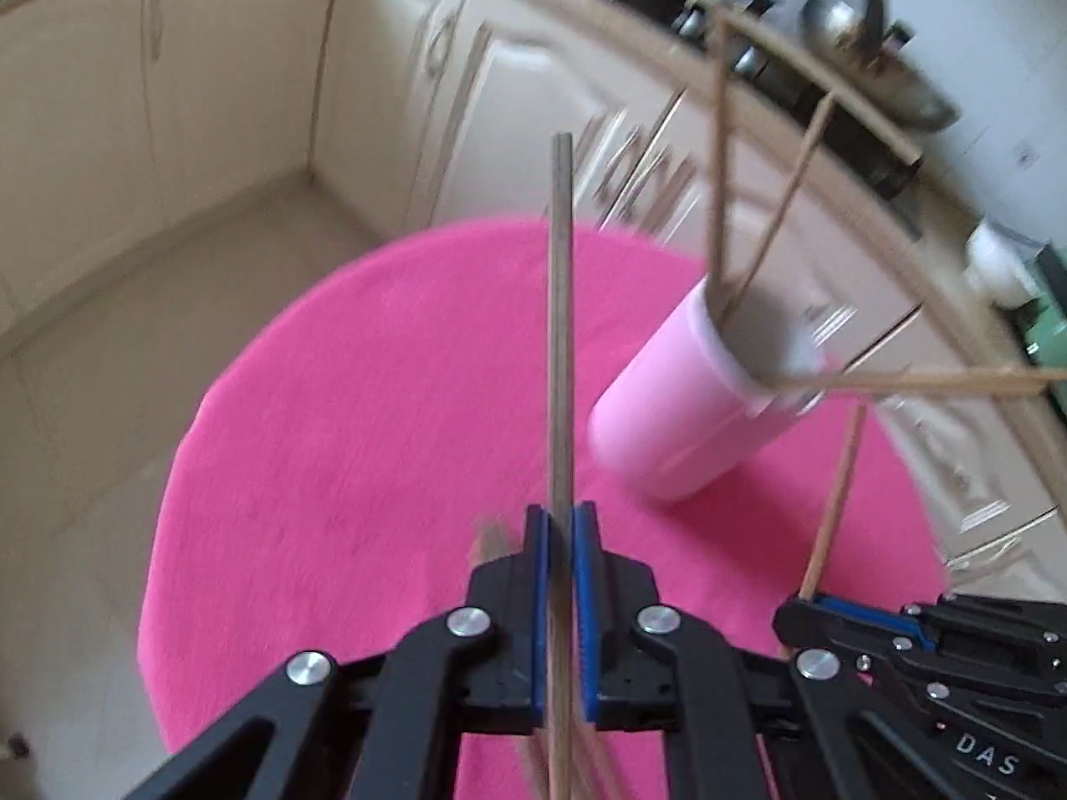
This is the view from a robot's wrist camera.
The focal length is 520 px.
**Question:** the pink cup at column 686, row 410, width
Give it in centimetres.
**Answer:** roughly 7.5 cm

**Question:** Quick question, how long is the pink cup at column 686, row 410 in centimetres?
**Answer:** roughly 12.8 cm

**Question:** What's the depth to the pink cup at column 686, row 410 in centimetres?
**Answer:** roughly 22.7 cm

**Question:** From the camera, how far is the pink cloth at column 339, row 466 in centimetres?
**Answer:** roughly 23.1 cm

